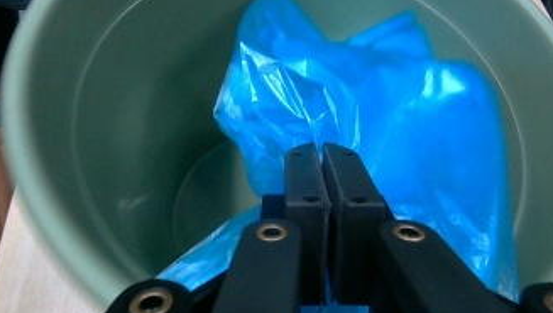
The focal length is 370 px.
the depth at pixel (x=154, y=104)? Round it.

Approximately 20 cm.

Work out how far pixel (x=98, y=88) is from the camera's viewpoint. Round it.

Approximately 16 cm.

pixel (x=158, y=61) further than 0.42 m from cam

No.

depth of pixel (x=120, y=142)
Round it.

Approximately 18 cm.

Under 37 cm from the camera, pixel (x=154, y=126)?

Yes.

